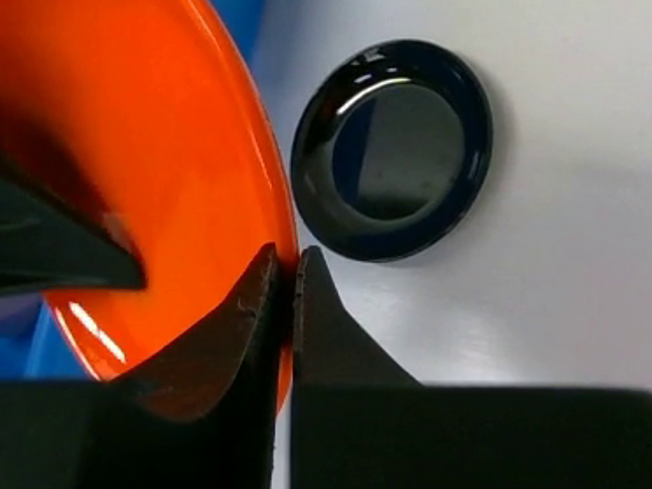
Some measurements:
Query: Please tell me the depth of the plate at column 120, row 160 as seen from the camera. Give it in inches. Tell me briefly.
Result: 8.0 in.
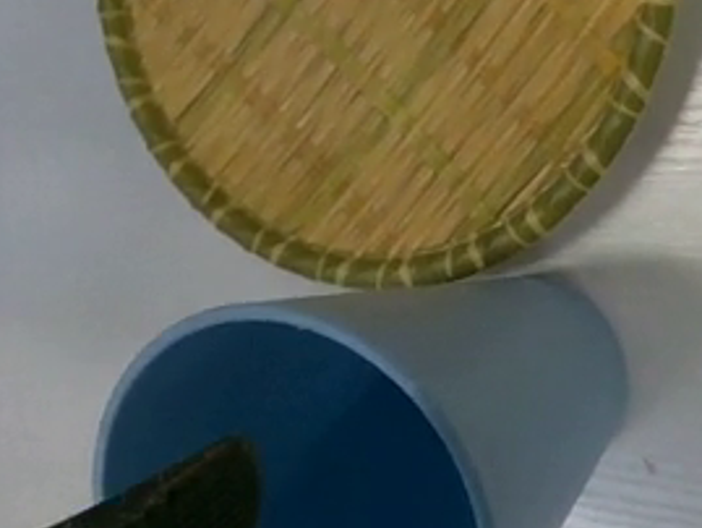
Query: Please tell me the depth of the cup at column 369, row 497 as seen from the camera. Give it in inches. Tell me briefly.
Result: 10.4 in.
